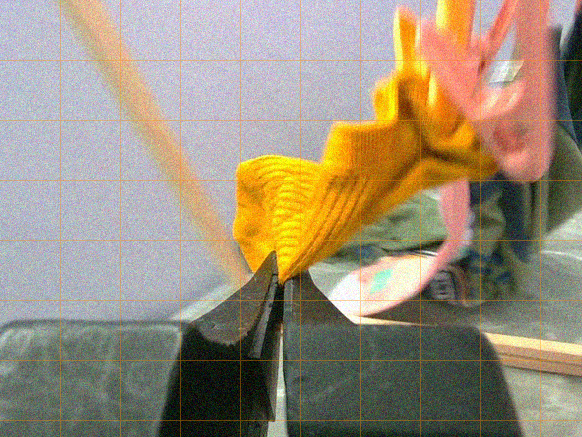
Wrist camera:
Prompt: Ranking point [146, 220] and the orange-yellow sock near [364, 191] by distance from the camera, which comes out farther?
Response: Point [146, 220] is further away.

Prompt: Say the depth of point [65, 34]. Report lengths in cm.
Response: Roughly 35.6 cm from the viewpoint.

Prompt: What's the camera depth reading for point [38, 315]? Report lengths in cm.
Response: It's about 46.3 cm away.

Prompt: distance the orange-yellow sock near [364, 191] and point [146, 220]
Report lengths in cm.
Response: roughly 42.5 cm

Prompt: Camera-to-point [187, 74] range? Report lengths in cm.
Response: 43.4 cm from the camera.

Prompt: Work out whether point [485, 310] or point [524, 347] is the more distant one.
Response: Point [485, 310].

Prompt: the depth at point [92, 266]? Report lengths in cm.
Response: 47.1 cm from the camera.

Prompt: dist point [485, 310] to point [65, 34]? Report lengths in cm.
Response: Roughly 53.9 cm.

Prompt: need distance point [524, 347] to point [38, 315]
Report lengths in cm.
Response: Estimated: 56.8 cm.

